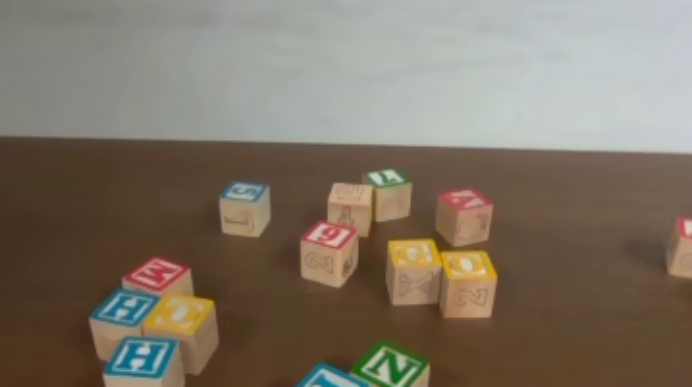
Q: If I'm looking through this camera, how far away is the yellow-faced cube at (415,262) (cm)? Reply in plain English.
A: The yellow-faced cube at (415,262) has a depth from the camera of 38.9 cm.
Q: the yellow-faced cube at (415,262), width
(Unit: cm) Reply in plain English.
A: In reality, the yellow-faced cube at (415,262) is 3.2 cm wide.
